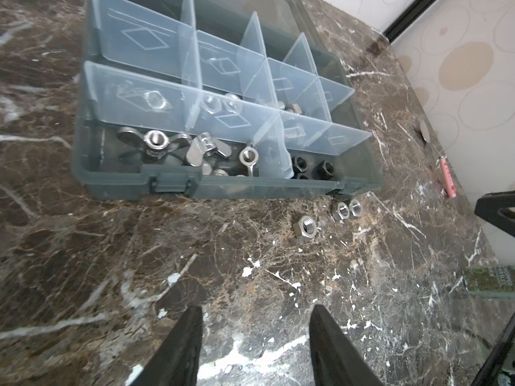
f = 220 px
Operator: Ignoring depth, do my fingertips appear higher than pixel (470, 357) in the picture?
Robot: yes
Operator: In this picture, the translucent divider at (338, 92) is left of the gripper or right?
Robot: right
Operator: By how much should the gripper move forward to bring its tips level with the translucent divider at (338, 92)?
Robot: 257 millimetres
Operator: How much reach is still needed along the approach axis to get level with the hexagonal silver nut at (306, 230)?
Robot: 142 millimetres
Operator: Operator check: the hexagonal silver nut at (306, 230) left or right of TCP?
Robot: right
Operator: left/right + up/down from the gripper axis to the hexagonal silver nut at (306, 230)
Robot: 60 millimetres right, then 58 millimetres down
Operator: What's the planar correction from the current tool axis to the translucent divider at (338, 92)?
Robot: 116 millimetres right, then 70 millimetres up
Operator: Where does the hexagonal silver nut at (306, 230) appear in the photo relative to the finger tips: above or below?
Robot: above
